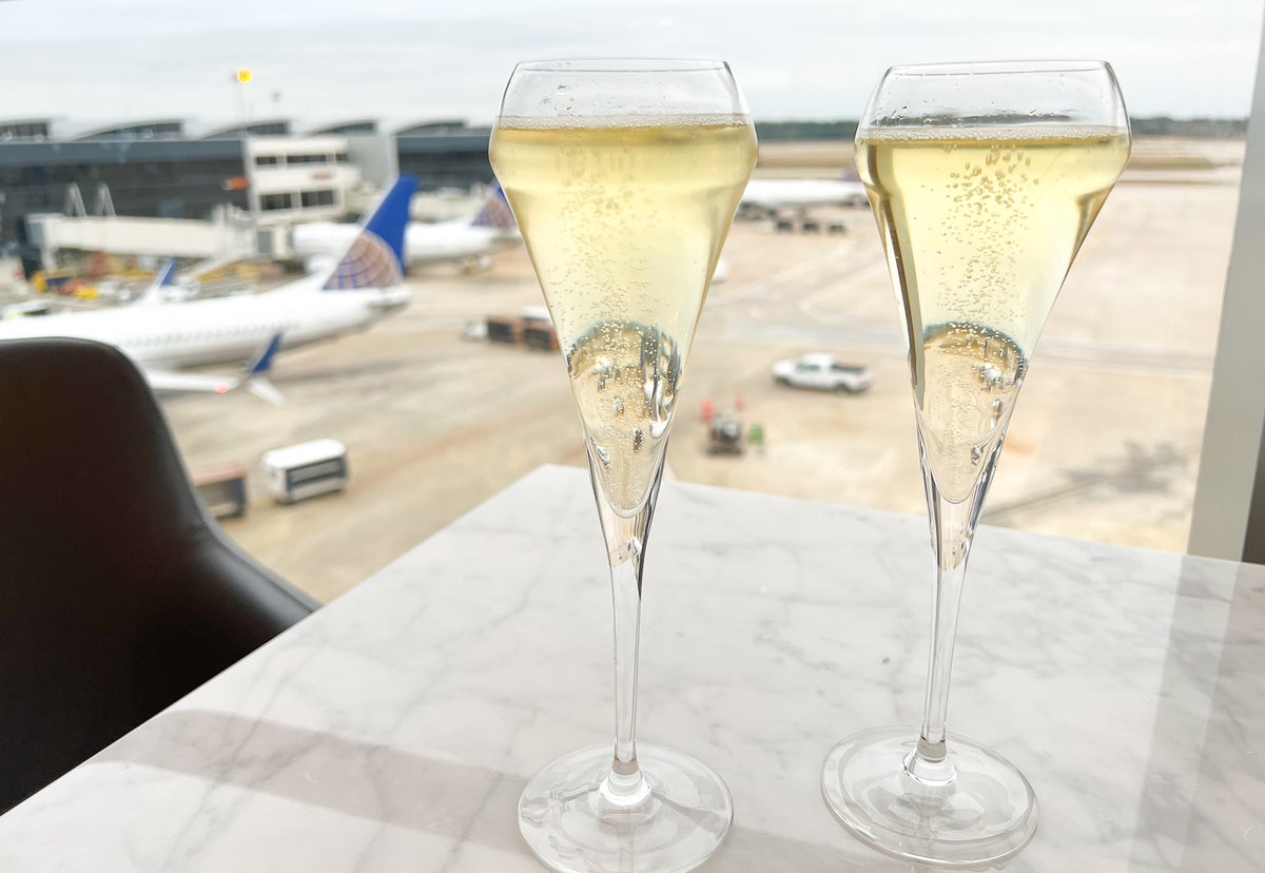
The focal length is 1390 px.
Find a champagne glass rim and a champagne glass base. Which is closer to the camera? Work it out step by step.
Champagne glass rim: at (1000, 68), depth: about 36.6 cm
Champagne glass base: at (930, 809), depth: about 43.1 cm
Depths: 36.6 < 43.1
Answer: champagne glass rim
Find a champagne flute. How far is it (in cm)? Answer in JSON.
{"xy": [968, 366], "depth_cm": 39.2}
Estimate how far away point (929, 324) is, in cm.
39.3
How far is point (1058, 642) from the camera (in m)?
0.54
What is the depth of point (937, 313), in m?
0.39
